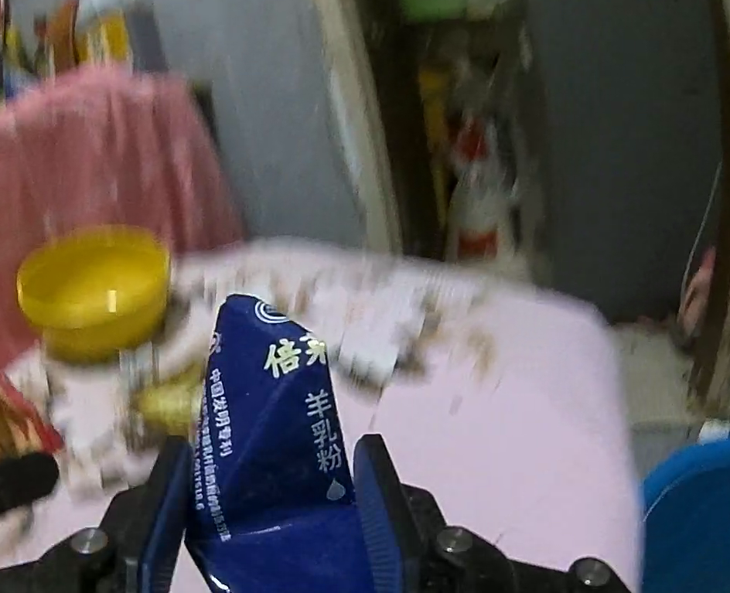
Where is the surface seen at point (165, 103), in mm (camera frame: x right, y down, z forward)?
(-262, -273, 578)

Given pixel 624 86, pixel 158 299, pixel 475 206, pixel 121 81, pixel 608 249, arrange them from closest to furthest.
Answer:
1. pixel 158 299
2. pixel 121 81
3. pixel 624 86
4. pixel 608 249
5. pixel 475 206

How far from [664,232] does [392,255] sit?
733mm

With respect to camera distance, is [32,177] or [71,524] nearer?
[71,524]

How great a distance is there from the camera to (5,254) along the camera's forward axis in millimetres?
344

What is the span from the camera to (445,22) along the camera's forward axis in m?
1.577

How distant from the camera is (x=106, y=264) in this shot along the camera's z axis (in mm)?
414

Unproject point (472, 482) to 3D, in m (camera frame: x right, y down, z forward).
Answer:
(0.056, 0.090, 0.221)

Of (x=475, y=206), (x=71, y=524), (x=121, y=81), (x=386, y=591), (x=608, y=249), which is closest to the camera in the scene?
(x=386, y=591)

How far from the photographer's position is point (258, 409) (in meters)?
0.104

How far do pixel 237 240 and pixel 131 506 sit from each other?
0.688 meters

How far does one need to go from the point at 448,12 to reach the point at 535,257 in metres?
0.962

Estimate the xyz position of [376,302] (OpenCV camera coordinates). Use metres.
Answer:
(0.008, 0.004, 0.357)

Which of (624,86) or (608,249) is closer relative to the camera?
(624,86)

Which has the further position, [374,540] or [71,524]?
[71,524]

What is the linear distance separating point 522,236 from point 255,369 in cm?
158.6

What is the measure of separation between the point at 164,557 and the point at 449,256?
1.671 m

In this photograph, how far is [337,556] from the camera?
3.89 inches

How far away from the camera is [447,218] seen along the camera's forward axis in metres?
1.672

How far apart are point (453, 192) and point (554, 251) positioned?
606 mm

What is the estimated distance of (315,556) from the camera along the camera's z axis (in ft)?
0.321

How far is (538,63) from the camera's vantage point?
2.971 feet

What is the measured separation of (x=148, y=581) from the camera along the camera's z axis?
2.46 inches
